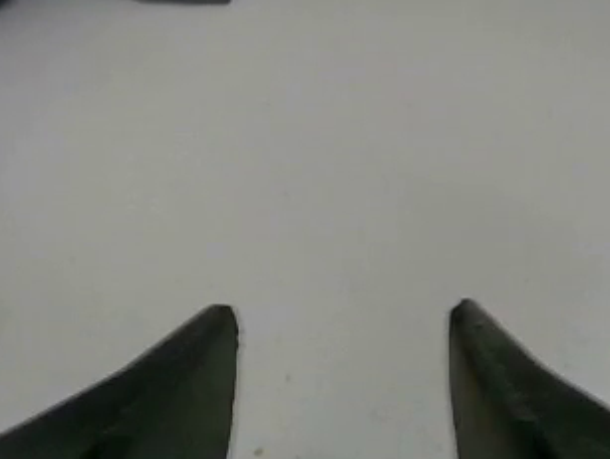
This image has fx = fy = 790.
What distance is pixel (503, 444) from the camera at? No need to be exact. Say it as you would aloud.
Nine centimetres.
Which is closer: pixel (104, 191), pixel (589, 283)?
Pixel (589, 283).
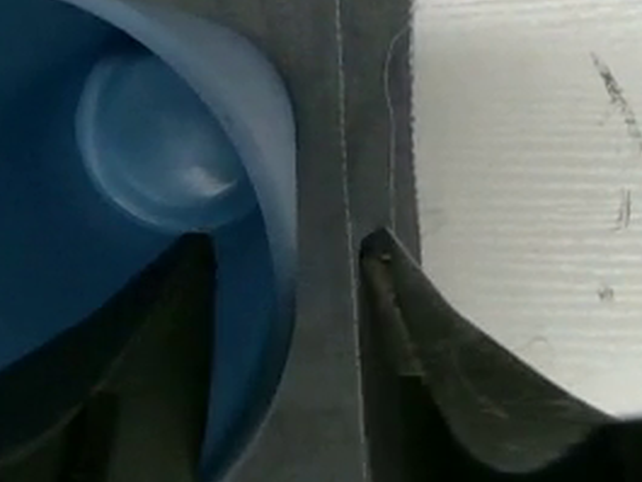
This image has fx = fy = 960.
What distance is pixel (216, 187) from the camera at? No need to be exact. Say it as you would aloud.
Twenty-four centimetres.
